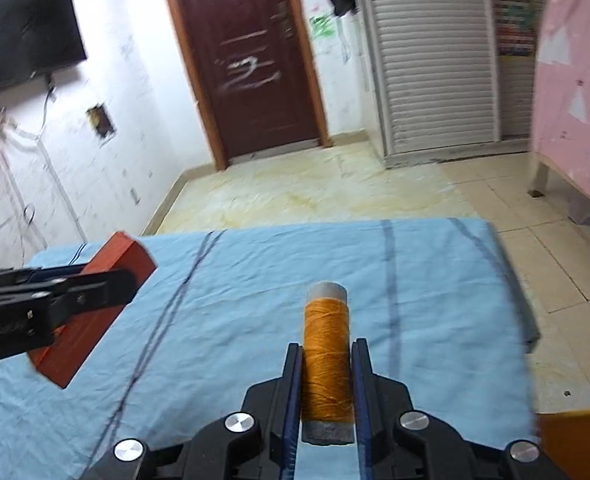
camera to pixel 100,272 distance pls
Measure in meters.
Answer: Pixel 100,272 sits about 0.160 m away.
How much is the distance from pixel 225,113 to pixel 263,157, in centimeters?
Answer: roughly 45.4 cm
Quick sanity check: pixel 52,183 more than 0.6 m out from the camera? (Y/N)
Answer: Y.
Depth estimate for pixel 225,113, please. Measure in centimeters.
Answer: Looks like 252.9 cm.
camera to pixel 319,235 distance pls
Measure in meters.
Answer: Maybe 0.296 m.
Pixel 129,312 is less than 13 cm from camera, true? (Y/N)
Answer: N.
